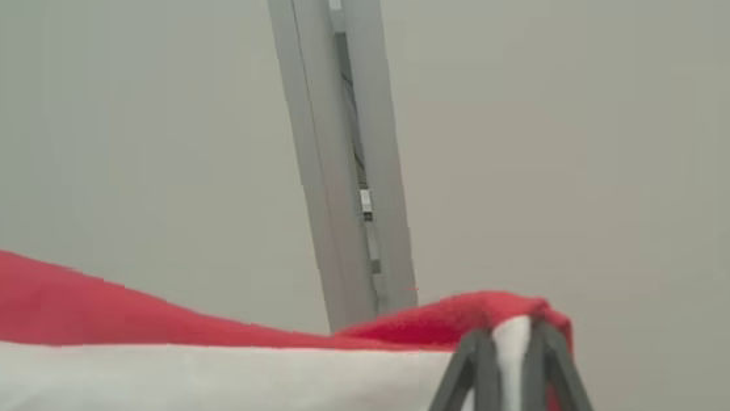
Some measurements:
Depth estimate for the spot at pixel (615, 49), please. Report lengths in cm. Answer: 38.5
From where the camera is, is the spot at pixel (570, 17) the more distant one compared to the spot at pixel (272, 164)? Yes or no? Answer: no
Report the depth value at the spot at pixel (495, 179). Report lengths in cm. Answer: 41.9
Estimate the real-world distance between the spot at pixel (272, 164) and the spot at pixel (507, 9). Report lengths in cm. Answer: 18.3
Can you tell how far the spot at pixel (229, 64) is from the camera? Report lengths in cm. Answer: 45.2
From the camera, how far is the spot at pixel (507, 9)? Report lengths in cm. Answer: 39.6
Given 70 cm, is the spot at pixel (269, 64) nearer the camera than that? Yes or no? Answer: yes
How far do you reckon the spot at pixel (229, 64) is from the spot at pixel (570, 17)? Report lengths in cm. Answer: 21.8
